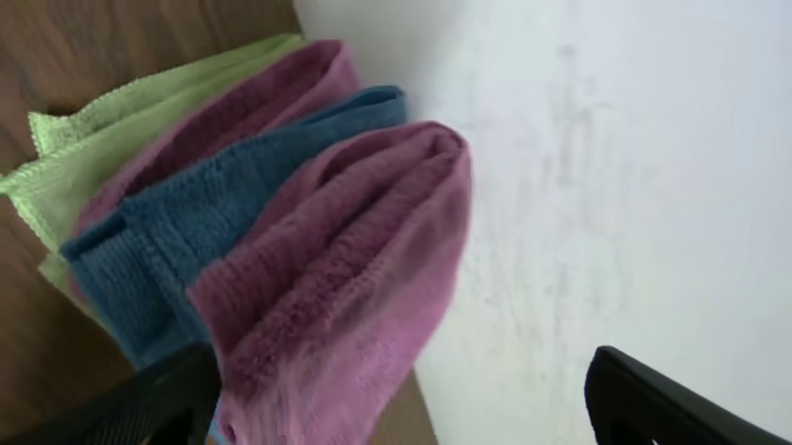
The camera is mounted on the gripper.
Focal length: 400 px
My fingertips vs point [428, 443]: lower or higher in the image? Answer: higher
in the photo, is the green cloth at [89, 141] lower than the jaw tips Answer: no
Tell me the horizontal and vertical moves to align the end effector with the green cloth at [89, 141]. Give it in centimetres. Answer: left by 12.1, then up by 3.2
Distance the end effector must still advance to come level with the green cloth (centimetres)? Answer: 8.3
